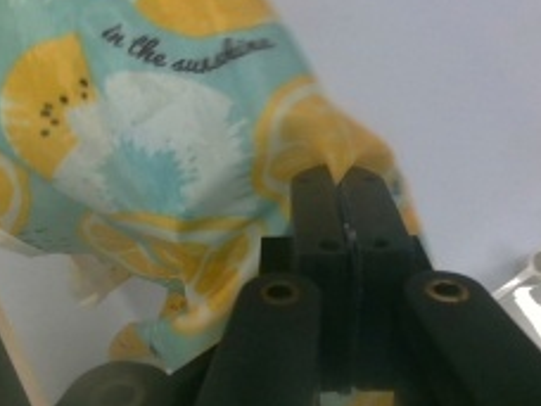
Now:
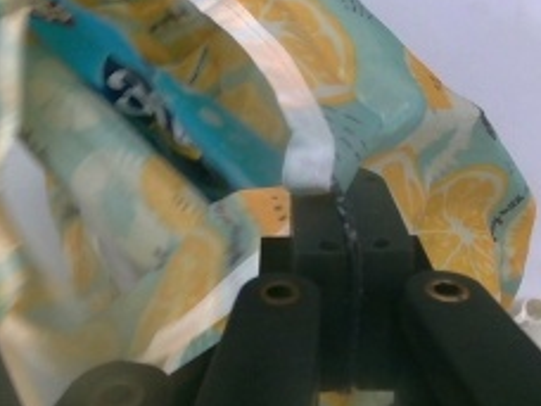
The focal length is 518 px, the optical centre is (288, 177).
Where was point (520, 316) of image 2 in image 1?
[527, 271]
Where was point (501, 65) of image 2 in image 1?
[503, 5]
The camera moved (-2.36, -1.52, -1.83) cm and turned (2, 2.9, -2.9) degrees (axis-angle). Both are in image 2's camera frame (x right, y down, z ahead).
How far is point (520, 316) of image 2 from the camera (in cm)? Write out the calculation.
In image 1: (527, 271)
Lens distortion: small
Corrected for the turn = (527, 271) rotated by (-2, -2.9, 2.9) degrees = (492, 299)
Shift in x = 492 - 520 = -28 px
Pixels from centre = 492 - 288 = 204 px
Depth = (focal length * move right - pixels from centre * move ahead) / shift = (518 * (-2.36) - 204 * (-1.83)) / (-28) = (-1222.48 - (-373.32)) / (-28) = -849.16 / (-28) = 30.3 cm
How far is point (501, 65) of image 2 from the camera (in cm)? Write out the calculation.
In image 1: (503, 5)
Lens distortion: small
Corrected for the turn = (503, 5) rotated by (-2, -2.9, 2.9) degrees = (478, 38)
Shift in y = 38 - 65 = -27 px
Pixels from centre = 38 - 177 = -139 px
Depth = (focal length * move down - pixels from centre * move ahead) / shift = (518 * (-1.52) - (-139) * (-1.83)) / (-27) = (-787.36 - 254.37) / (-27) = -1041.73 / (-27) = 38.6 cm
